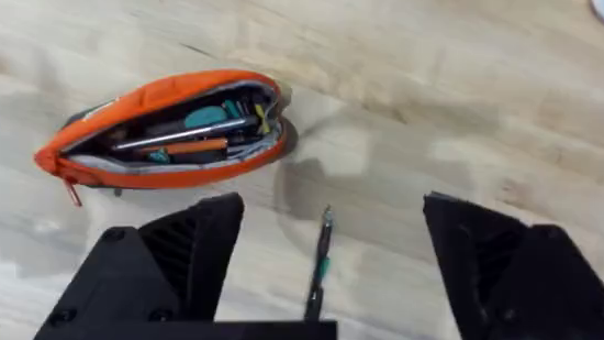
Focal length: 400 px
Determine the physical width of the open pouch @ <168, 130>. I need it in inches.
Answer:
4 in
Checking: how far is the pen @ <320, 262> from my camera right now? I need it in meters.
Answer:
0.44 m
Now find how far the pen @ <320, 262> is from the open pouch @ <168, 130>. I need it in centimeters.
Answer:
21 cm
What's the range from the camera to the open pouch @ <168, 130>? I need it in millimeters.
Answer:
393 mm
